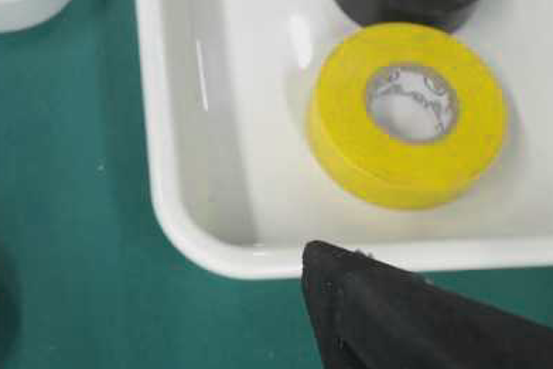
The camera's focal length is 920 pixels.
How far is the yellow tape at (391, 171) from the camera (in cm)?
34.9
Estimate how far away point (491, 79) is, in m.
0.360
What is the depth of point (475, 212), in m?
0.357
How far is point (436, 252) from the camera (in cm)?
30.3
